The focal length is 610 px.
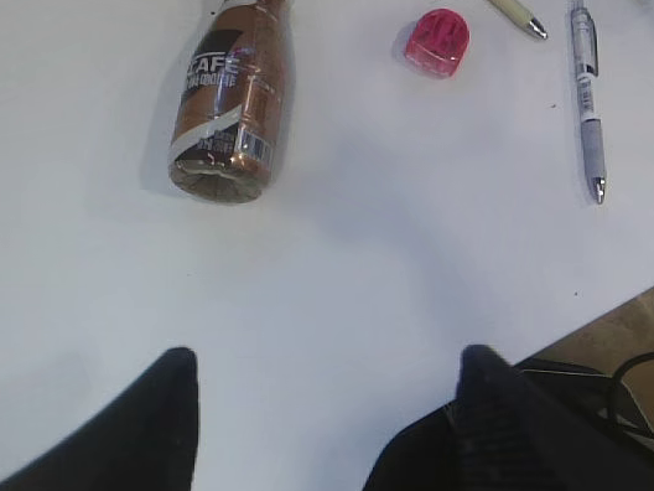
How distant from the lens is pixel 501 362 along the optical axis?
11.2cm

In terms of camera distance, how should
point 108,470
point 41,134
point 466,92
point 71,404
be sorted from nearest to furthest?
point 108,470 < point 71,404 < point 41,134 < point 466,92

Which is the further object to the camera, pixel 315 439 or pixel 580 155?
pixel 580 155

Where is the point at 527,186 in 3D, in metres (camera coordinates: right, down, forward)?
(0.128, -0.038, 0.392)

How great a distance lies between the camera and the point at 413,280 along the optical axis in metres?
0.372

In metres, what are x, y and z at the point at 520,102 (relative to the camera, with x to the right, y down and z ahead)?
(0.128, -0.095, 0.406)

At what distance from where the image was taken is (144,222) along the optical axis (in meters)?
0.366

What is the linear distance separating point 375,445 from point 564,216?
184 millimetres

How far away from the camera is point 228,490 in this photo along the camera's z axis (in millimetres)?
337

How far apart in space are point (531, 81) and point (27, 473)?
1.314 ft

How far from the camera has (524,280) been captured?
378 mm

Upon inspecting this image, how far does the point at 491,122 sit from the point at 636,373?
979mm

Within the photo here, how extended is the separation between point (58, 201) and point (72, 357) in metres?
0.093

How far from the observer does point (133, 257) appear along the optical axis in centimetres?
36.1

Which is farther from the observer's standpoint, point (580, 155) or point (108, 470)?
point (580, 155)

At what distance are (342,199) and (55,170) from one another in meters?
0.176

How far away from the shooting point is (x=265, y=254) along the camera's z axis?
368 millimetres

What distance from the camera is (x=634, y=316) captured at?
3.996 feet

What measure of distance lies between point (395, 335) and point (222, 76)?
0.586 feet

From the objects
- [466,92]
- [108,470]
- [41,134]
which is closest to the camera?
[108,470]

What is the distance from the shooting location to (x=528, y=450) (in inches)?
3.45

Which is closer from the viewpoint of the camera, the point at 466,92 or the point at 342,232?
the point at 342,232

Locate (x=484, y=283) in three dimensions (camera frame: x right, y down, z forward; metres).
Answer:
(0.096, 0.023, 0.375)
